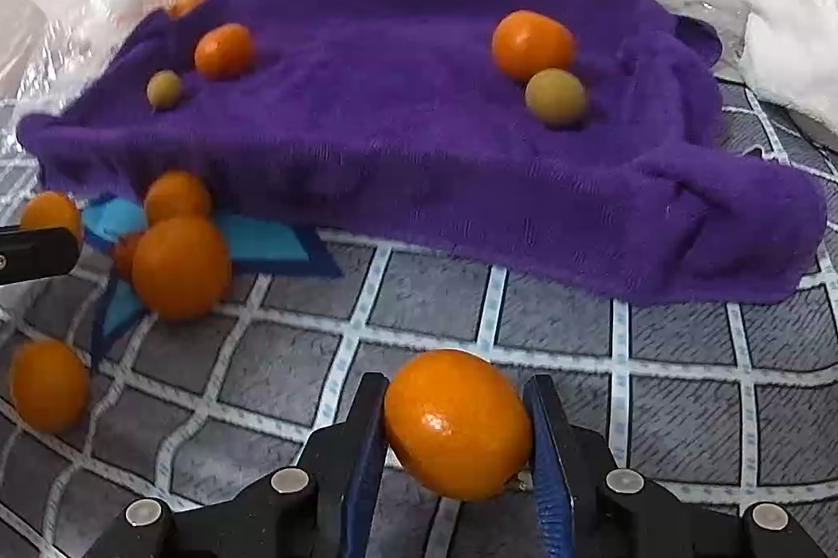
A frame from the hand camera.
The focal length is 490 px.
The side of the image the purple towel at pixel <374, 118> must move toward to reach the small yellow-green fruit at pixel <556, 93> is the right.
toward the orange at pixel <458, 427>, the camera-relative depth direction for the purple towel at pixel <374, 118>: closer
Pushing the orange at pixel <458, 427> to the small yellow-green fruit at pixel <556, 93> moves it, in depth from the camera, farther
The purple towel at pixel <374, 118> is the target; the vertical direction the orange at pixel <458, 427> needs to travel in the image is up.
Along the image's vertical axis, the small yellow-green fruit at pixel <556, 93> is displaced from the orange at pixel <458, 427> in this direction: up.
